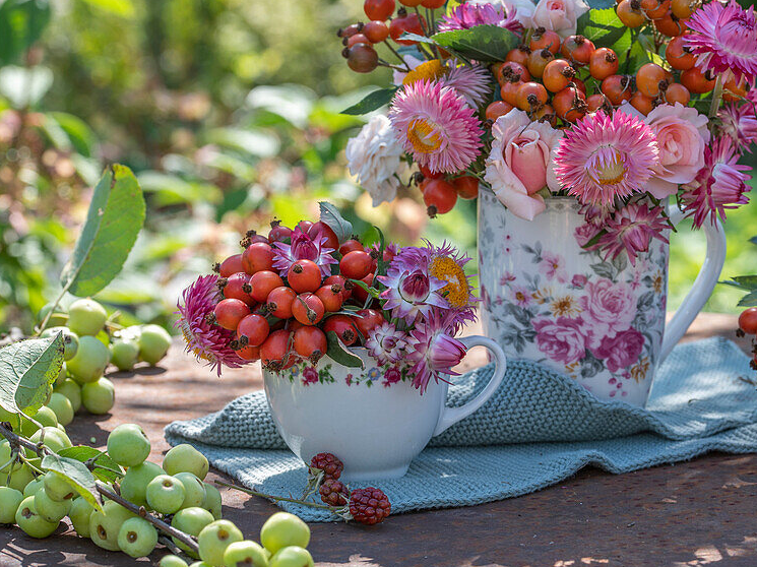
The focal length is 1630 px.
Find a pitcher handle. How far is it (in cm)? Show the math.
Location: (699, 285)
Endpoints: (663, 362), (716, 217)
Size in pixels = √((716 - 663)² + (362 - 217)²) = 154 px
Actual size ≈ 6.6 cm
Distance = focal length · actual size / size in pixels = 1630 · 6.6 / 154 = 69.9 cm
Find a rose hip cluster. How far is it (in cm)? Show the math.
Location: (297, 294)
Endpoints: (213, 316), (386, 260)
Size in pixels = √((386 - 213)² + (316 - 260)²) = 182 px
Actual size ≈ 6.6 cm
Distance = focal length · actual size / size in pixels = 1630 · 6.6 / 182 = 59.1 cm
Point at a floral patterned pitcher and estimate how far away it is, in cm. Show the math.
Location: (582, 299)
Endpoints: (478, 254), (679, 338)
Size in pixels = √((679 - 478)² + (338 - 254)²) = 218 px
Actual size ≈ 9.2 cm
Distance = focal length · actual size / size in pixels = 1630 · 9.2 / 218 = 68.8 cm
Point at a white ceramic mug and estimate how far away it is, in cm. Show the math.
Location: (367, 412)
Endpoints: (273, 418), (492, 393)
Size in pixels = √((492 - 273)² + (418 - 393)²) = 220 px
Actual size ≈ 8.4 cm
Distance = focal length · actual size / size in pixels = 1630 · 8.4 / 220 = 62.2 cm
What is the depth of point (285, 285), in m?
0.596
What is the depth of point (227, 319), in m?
0.587
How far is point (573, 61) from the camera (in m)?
0.643
